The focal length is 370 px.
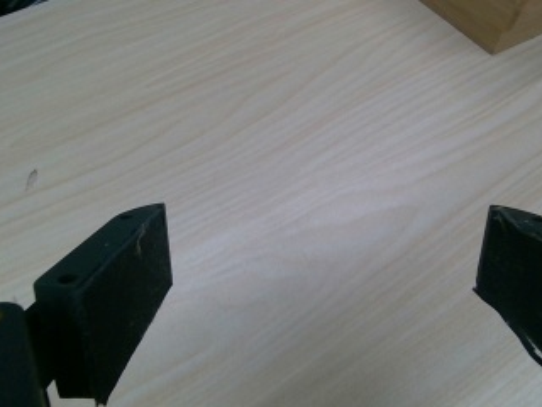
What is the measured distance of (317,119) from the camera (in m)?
0.24

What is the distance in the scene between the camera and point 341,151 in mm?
224

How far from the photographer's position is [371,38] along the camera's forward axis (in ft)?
0.91

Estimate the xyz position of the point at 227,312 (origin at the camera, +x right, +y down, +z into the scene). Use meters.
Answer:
(-0.021, 0.054, 0.181)

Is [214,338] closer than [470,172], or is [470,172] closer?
[214,338]

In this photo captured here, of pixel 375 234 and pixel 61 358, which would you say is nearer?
pixel 61 358

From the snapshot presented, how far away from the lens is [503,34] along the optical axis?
0.783 ft

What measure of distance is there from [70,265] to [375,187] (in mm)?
170

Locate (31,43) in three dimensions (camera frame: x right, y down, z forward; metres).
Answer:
(-0.208, -0.139, 0.330)

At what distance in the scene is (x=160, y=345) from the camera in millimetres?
178

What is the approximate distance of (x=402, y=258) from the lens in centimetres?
18.3

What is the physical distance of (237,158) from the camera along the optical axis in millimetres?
232

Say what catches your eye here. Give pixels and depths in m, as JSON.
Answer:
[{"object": "box", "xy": [510, 19], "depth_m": 0.229}]

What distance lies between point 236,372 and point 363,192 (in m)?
0.11

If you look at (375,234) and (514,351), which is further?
(375,234)

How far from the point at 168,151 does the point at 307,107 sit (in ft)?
0.32

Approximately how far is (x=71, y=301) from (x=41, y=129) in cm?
25.3

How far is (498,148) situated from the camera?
21.0 cm
